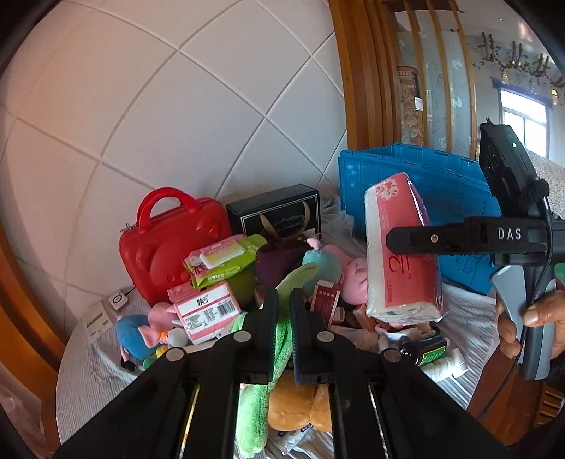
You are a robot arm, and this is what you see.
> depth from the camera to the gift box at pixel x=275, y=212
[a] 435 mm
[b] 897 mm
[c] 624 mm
[c]
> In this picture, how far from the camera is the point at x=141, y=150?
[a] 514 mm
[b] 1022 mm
[a]
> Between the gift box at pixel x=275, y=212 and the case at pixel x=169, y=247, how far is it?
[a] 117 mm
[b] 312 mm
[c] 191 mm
[b]
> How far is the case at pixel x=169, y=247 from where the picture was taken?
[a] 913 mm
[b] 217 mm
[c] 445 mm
[c]
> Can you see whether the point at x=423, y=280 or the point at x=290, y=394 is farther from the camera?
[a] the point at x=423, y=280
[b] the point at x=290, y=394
[b]
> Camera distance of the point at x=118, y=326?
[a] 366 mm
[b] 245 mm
[a]
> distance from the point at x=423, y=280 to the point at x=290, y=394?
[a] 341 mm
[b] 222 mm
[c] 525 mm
[b]
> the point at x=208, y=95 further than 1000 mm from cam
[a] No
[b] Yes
[a]
